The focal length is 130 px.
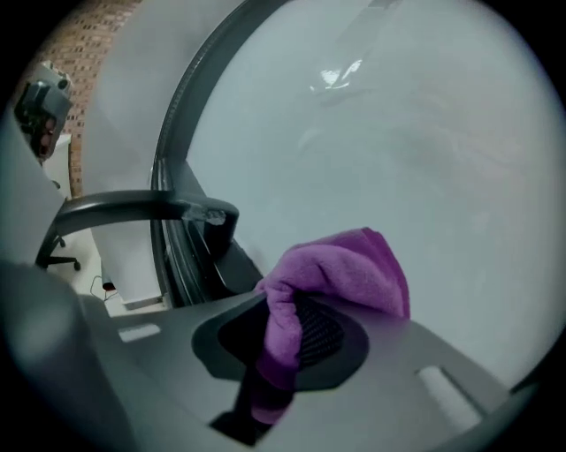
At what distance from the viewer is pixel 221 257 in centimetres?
10.9

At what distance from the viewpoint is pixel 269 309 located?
0.300ft

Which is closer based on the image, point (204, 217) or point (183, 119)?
point (204, 217)

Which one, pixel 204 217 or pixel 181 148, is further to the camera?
pixel 181 148

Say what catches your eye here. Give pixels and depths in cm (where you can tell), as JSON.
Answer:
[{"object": "frame rail", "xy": [181, 224]}, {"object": "cloth", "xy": [340, 270], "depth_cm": 7.5}]

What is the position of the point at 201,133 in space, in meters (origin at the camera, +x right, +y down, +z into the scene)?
(-0.222, -0.242, 0.284)

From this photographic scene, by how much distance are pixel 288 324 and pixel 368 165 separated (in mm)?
139

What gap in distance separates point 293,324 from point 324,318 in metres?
0.03

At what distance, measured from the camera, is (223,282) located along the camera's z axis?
0.311 ft

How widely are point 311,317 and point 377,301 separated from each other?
1.70 inches

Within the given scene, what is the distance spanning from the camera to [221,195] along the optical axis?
20.5cm

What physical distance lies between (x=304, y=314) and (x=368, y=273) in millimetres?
54

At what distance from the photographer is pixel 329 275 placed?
7.9 cm

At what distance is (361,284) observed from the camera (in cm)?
6.8

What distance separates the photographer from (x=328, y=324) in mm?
65

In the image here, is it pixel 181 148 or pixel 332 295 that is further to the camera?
pixel 181 148

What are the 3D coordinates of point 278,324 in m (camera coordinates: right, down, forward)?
(-0.004, 0.074, 0.084)

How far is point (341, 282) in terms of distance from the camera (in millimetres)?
74
